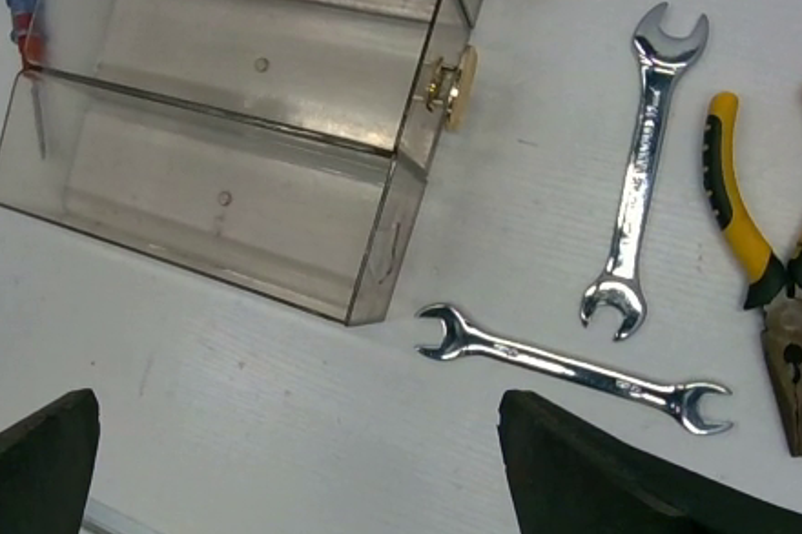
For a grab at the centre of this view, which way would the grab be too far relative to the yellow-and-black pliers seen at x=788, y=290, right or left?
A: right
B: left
B
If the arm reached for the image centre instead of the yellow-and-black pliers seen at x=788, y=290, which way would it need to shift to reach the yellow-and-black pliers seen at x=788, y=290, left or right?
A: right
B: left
A
